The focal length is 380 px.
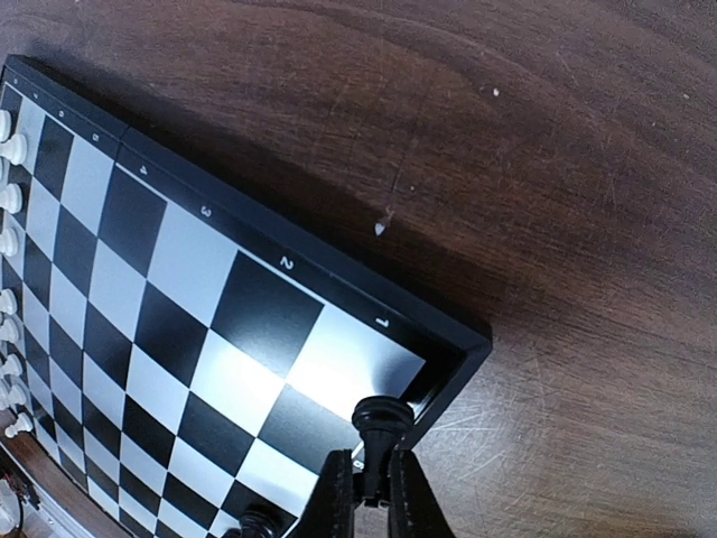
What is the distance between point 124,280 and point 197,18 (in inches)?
4.10

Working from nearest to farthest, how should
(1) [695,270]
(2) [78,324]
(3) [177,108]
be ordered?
(1) [695,270] < (3) [177,108] < (2) [78,324]

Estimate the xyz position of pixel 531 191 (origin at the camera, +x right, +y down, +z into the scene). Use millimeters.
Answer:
(48, -22, 101)

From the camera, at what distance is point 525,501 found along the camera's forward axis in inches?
4.94

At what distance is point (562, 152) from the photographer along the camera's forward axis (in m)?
0.096

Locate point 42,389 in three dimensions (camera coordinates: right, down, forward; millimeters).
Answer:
(-209, 80, 176)

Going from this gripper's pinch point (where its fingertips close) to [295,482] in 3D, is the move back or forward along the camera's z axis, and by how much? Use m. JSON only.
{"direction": "forward", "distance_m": 0.037}

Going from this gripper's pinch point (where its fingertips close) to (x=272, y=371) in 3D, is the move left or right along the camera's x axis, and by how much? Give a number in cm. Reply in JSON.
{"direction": "left", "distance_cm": 3.1}

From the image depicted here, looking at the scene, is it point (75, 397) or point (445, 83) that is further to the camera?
point (75, 397)

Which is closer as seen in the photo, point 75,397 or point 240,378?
point 240,378

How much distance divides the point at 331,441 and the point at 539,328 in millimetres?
77

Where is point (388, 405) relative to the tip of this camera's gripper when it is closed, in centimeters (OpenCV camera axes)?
(0.5, -1.6, 0.9)

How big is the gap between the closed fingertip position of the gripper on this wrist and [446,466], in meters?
0.053

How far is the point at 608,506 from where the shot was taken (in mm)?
117

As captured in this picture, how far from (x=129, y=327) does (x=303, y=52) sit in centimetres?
12.2

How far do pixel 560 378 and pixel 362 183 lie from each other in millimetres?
91

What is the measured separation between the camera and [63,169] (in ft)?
0.413

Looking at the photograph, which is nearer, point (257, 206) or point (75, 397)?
point (257, 206)

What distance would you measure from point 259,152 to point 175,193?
31mm

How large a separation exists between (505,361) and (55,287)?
0.656 ft

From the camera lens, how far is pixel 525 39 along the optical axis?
0.091 m

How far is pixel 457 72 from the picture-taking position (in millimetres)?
98

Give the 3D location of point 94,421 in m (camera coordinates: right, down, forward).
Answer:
(-0.149, 0.086, 0.161)

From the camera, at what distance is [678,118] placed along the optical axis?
0.271 ft

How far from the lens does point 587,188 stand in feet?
0.316

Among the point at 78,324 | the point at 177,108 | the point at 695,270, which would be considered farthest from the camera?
the point at 78,324

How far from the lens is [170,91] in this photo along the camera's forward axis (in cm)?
12.2
